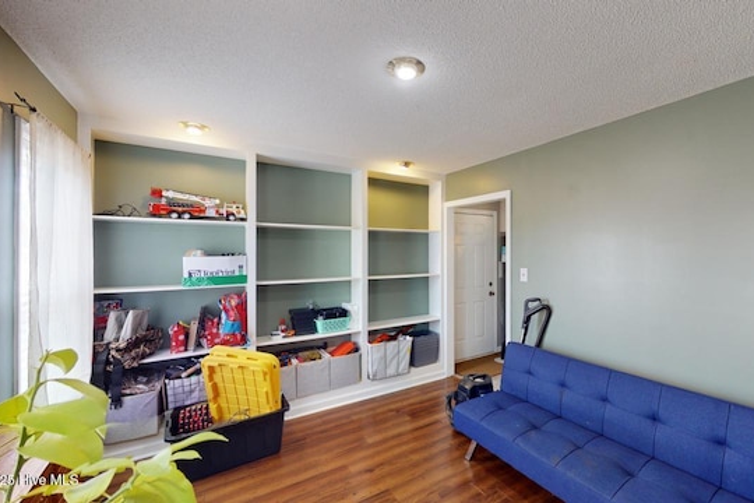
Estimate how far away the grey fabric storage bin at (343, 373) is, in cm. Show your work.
Endpoints: (358, 352), (331, 389)
Physical span ≈ 44.6 cm
Span in the image = √((358 − 331)² + (389 − 352)²) = 46 px
Focal length ≈ 330 px
Distance = focal length × physical span ÷ span in the image = 330 × 44.6 ÷ 46 = 320.0 cm
